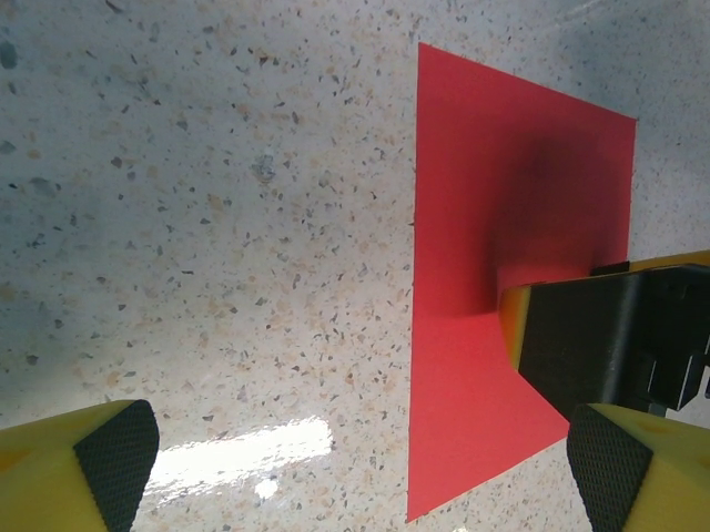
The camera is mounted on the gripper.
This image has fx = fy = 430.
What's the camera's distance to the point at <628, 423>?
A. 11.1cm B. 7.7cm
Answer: B
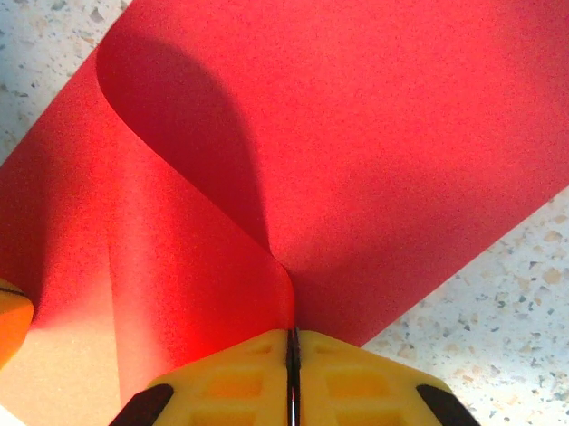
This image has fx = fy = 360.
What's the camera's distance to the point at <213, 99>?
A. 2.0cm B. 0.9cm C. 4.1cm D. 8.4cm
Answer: D
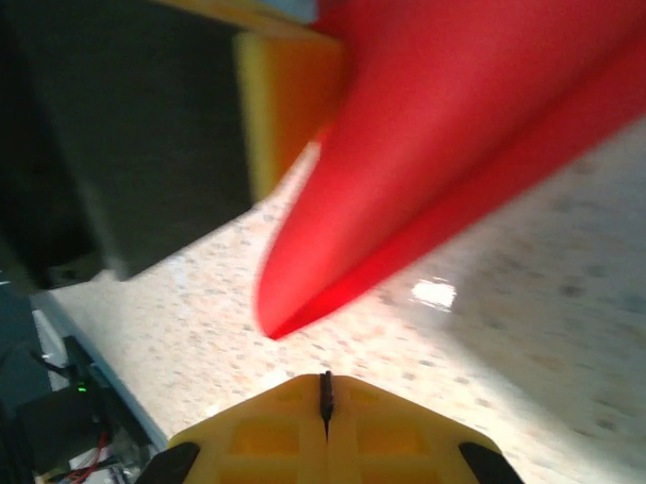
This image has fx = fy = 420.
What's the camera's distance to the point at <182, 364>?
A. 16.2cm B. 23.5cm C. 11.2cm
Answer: B
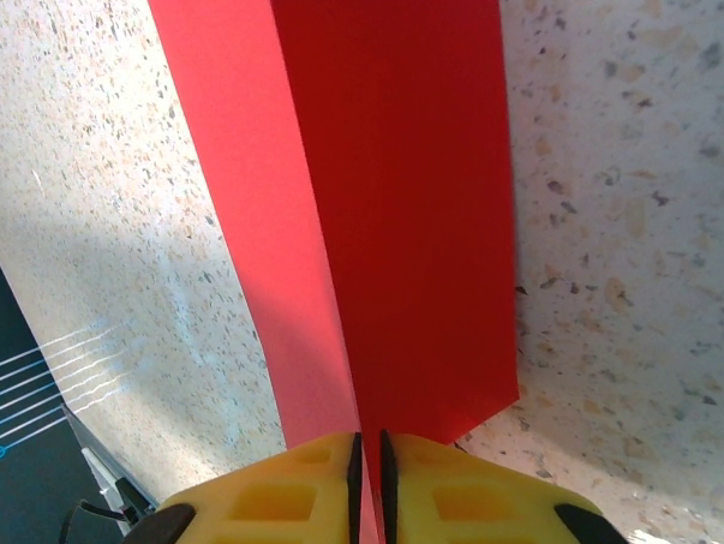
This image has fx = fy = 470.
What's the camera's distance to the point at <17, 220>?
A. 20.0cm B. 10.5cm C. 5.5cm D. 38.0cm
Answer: D
